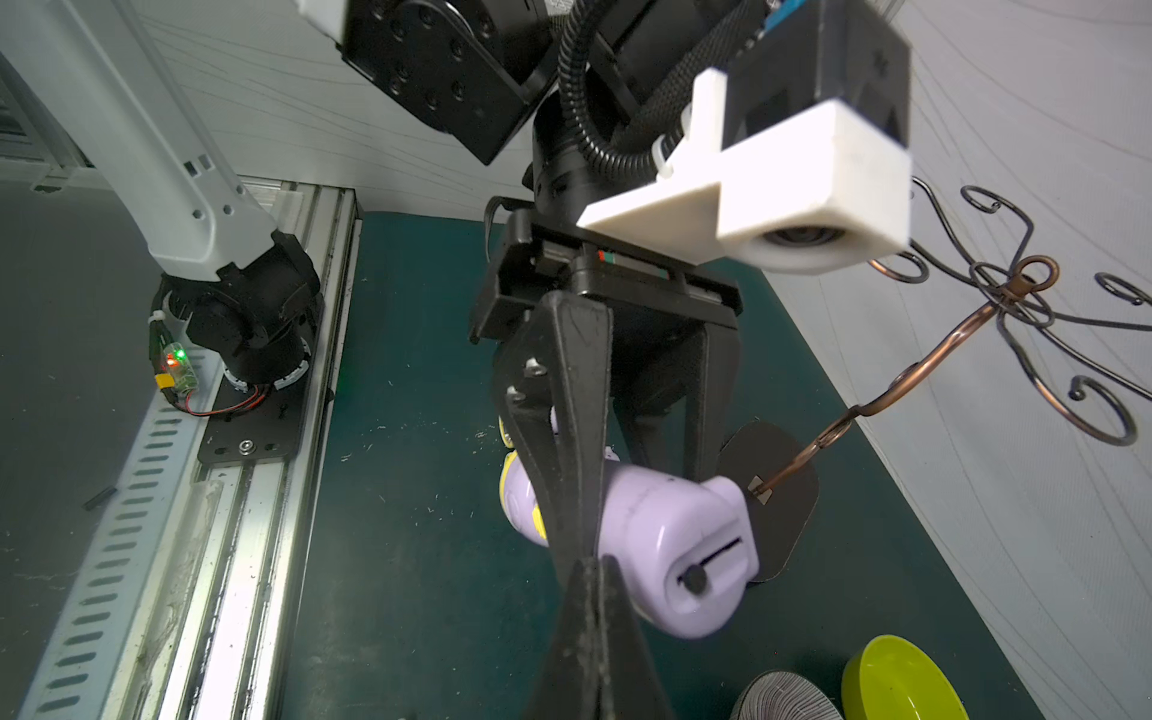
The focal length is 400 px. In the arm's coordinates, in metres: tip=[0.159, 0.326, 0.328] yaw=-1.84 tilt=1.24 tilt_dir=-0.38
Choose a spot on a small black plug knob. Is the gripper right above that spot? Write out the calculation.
Small black plug knob: at (692, 579)
Where the gripper would land: (469, 704)
Gap right in the image ≈ 0.025 m
Gap up in the image ≈ 0.002 m
Image right, in the arm's axes = (cos(yaw), sin(yaw)) = (cos(-1.84), sin(-1.84)) = (-0.266, -0.964)
Image up, in the arm's axes = (-sin(yaw), cos(yaw)) = (0.964, -0.266)
Move = gap right * image right + gap up * image up = 0.025 * (-0.266, -0.964) + 0.002 * (0.964, -0.266) = (-0.005, -0.025) m
Goal = tip + move = (0.159, 0.326) + (-0.005, -0.025) = (0.154, 0.301) m
Distance to move = sqrt((-0.005)^2 + (-0.025)^2) = 0.025 m
Lined up (within 0.02 m)? 0.025 >= 0.02, so no
